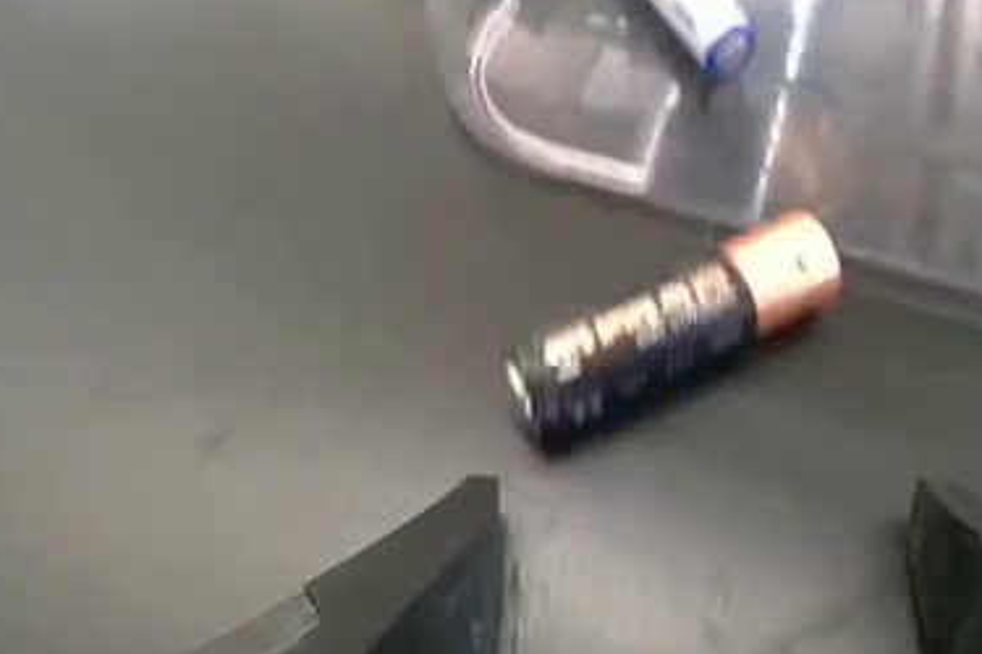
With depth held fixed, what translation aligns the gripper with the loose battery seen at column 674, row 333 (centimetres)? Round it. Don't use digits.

zero centimetres to the left; two centimetres up

